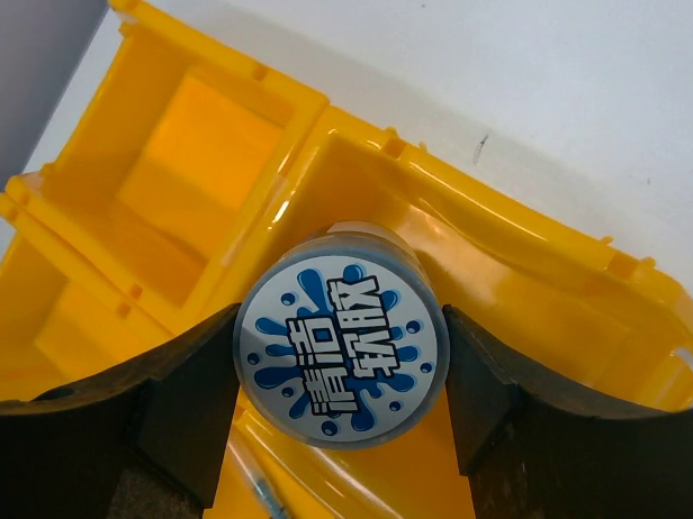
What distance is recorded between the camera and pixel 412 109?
0.25 metres

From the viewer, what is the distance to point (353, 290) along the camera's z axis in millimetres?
121

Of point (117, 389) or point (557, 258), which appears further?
point (557, 258)

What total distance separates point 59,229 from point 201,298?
0.09m

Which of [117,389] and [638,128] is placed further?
[638,128]

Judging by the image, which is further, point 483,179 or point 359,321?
point 483,179

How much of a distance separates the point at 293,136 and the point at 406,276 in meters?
0.09

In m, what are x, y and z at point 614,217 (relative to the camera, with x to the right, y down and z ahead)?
(0.129, -0.020, 0.207)

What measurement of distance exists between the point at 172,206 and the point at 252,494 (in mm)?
180

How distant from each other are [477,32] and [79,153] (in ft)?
0.80

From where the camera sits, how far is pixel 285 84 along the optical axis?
0.600 feet

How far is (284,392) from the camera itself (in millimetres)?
129

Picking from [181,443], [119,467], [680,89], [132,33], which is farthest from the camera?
[132,33]

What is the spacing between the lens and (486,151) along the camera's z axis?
9.07 inches

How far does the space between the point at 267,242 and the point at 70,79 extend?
1.015 feet

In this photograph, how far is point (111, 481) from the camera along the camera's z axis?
6.9 centimetres

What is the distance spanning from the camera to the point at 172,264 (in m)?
0.24

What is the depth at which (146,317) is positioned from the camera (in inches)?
7.56

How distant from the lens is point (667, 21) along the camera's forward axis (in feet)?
0.69

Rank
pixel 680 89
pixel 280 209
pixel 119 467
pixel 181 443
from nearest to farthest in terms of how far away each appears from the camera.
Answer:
pixel 119 467
pixel 181 443
pixel 280 209
pixel 680 89

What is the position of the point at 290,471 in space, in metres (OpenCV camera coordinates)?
(-0.021, 0.081, 0.167)

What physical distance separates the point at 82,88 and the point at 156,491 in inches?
13.65

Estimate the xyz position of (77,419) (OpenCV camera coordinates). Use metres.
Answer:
(-0.036, 0.022, 0.060)
